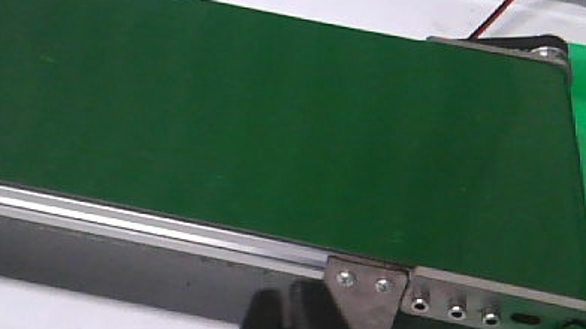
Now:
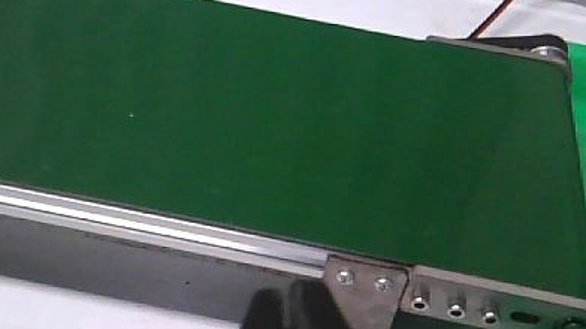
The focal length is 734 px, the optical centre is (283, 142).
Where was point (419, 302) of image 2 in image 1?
[419, 304]
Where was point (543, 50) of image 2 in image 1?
[543, 50]
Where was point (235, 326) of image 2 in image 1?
[235, 327]
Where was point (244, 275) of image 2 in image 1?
[244, 276]
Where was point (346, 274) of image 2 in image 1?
[346, 275]
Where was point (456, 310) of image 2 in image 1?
[457, 311]
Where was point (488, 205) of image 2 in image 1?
[488, 206]
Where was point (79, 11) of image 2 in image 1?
[79, 11]
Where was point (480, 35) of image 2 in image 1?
[480, 35]
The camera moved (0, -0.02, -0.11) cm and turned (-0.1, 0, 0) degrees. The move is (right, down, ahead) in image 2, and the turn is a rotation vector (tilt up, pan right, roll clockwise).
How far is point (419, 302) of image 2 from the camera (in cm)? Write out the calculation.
In image 1: (419, 304)
Lens distortion: small
Without the rotation = (419, 304) rotated by (0.1, 0, 0) degrees = (419, 303)
Disparity in y = 303 - 302 = 1 px, too small to triangulate
Estimated depth ≈ 30.2 cm
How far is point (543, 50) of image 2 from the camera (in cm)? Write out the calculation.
In image 1: (543, 50)
Lens distortion: small
Without the rotation = (543, 50) rotated by (0.1, 0, 0) degrees = (543, 49)
Disparity in y = 49 - 50 = -1 px, too small to triangulate
Estimated depth ≈ 40.3 cm
